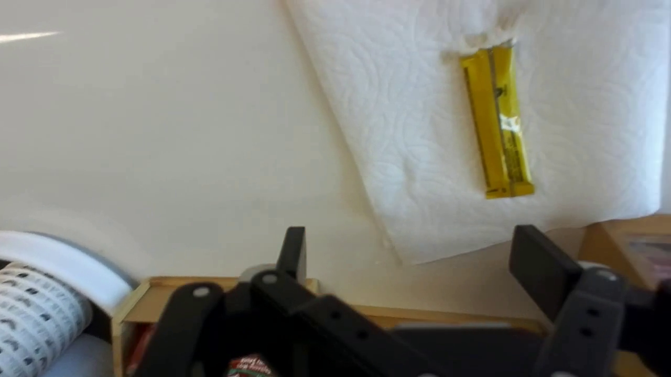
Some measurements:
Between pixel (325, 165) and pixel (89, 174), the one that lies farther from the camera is pixel (89, 174).
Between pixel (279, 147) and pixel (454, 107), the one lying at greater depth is pixel (279, 147).
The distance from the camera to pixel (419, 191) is 264 millimetres.
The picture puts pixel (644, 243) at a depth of 226 millimetres.
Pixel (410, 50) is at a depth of 222 millimetres.
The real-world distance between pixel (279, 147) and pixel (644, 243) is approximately 234 millimetres.
